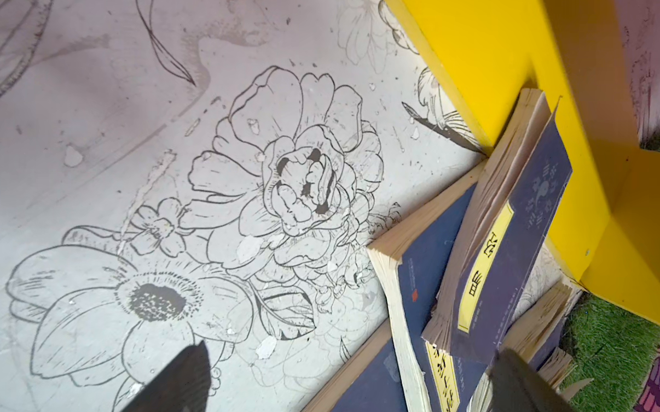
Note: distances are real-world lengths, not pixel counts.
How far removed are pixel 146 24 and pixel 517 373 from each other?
0.500ft

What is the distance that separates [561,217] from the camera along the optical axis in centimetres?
37.6

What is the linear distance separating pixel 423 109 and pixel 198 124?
0.445 ft

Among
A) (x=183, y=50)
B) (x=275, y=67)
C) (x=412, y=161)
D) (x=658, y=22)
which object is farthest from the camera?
(x=658, y=22)

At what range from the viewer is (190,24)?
5.36 inches

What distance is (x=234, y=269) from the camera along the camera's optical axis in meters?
0.180

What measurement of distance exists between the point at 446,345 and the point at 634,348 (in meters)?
0.515

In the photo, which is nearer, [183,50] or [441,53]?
[183,50]

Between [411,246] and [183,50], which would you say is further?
[411,246]

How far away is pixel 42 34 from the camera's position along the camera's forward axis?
115 mm

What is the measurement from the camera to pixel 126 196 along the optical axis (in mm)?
143

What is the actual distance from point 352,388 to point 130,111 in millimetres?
192

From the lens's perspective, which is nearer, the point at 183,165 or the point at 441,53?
the point at 183,165

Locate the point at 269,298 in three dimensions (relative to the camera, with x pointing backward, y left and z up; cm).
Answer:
(-19.7, 3.0, -4.3)

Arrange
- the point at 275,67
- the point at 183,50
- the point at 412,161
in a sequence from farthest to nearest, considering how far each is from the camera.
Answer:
the point at 412,161 > the point at 275,67 > the point at 183,50

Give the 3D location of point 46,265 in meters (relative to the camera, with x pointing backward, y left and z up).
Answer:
(-0.136, 0.097, -0.018)

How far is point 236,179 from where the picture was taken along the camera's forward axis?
0.545 feet

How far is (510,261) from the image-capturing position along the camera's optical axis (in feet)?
0.977

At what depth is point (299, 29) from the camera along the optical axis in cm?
16.1

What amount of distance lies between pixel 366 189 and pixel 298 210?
0.148ft

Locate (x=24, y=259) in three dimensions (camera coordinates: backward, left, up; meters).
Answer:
(-0.132, 0.101, -0.016)

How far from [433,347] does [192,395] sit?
0.685 feet

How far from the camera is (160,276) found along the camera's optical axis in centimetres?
16.0
